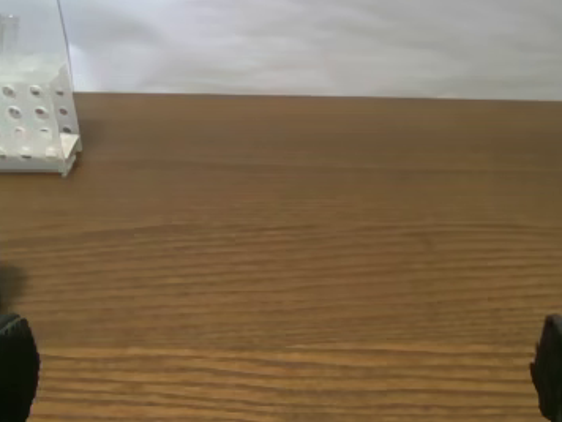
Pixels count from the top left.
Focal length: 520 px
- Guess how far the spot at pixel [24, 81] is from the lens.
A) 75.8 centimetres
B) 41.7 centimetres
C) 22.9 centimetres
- B)
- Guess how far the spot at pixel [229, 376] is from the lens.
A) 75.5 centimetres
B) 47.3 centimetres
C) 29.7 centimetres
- C)
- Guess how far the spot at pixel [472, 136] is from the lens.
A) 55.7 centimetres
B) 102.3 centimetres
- A)
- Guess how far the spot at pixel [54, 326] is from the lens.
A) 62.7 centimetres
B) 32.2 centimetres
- B)
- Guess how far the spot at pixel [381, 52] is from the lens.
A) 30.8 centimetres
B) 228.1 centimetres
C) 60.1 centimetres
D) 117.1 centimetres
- C)
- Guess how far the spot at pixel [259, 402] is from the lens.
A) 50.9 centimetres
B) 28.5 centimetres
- B)
